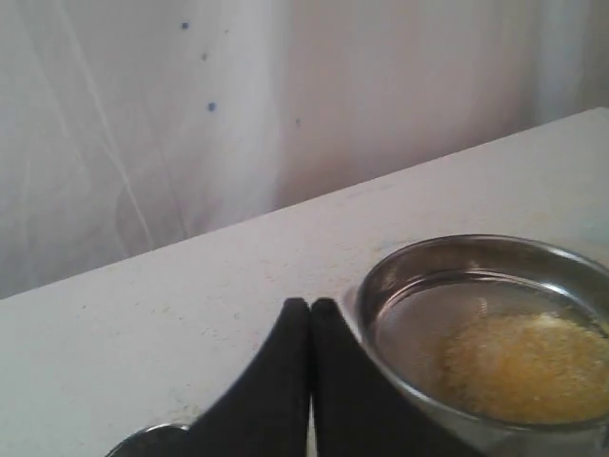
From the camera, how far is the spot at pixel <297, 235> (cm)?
60.2cm
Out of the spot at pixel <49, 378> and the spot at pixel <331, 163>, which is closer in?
the spot at pixel <49, 378>
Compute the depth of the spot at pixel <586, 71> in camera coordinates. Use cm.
82.8cm
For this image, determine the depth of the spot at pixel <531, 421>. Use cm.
31.0cm
